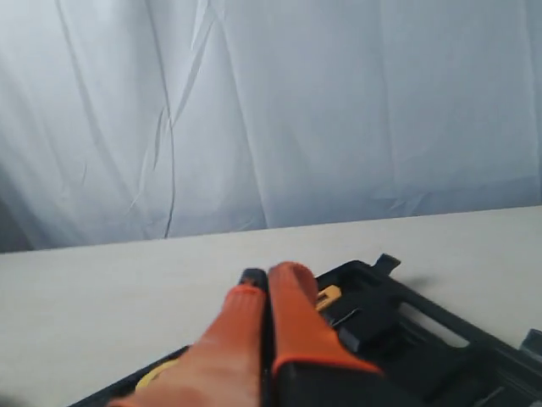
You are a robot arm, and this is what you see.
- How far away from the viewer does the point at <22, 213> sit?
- About 102.2 cm
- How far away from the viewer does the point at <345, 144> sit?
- About 74.9 cm
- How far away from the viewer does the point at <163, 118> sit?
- About 82.0 cm
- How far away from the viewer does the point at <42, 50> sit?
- About 81.7 cm
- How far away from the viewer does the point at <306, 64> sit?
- About 71.0 cm
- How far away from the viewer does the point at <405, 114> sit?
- About 70.0 cm
